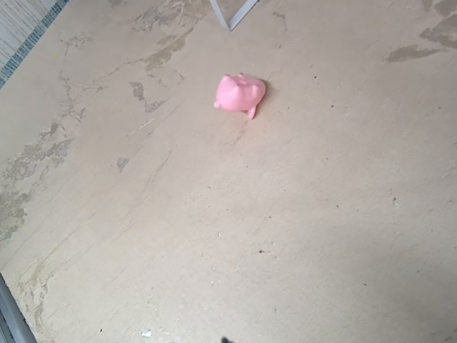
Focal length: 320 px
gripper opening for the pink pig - 3.9 cm
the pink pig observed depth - 27.3 cm
